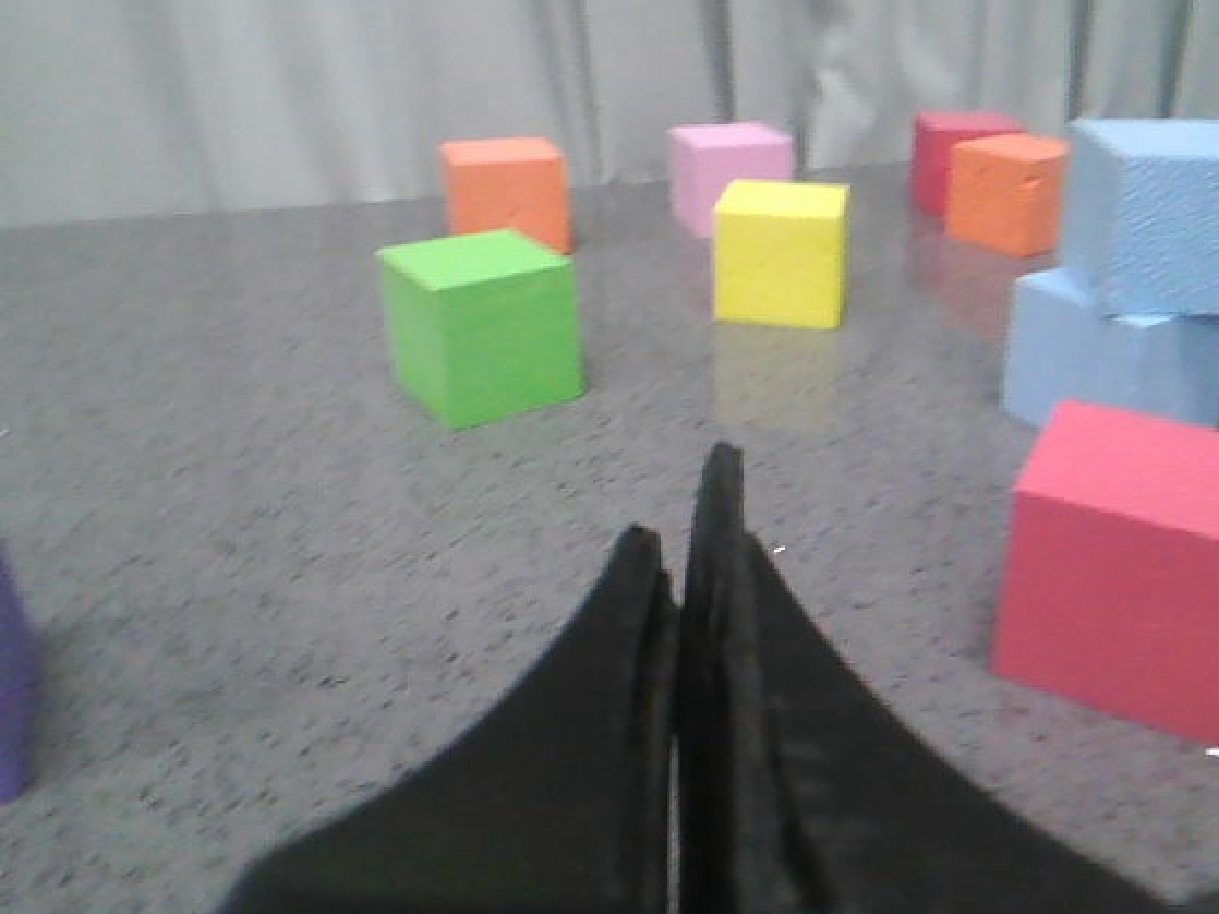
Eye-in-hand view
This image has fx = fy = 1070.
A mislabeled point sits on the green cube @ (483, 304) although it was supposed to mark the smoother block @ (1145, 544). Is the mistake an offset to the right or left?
Left
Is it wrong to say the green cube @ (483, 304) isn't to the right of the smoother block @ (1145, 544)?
No
